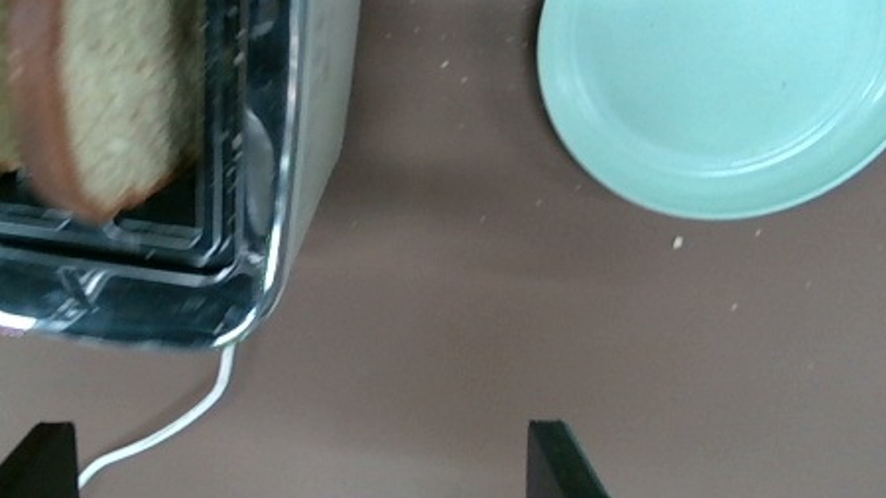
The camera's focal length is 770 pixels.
After going 15 cm forward, am I still short of the bread slice located at <103, 10>?
A. No
B. Yes
A
After going 10 cm forward, am I still short of the mint-green plate located at <747, 12>?
A. No
B. Yes
B
Must the jaws be moved left so they line up with the bread slice located at <103, 10>?
A. No
B. Yes
B
What left-right and up-down translation of the end effector aligns it with the mint-green plate located at <747, 12>, leaving depth alone?
A. 21.9 cm to the left, 11.3 cm down
B. 21.9 cm to the right, 11.3 cm down
C. 21.9 cm to the left, 11.3 cm up
D. 21.9 cm to the right, 11.3 cm up
D
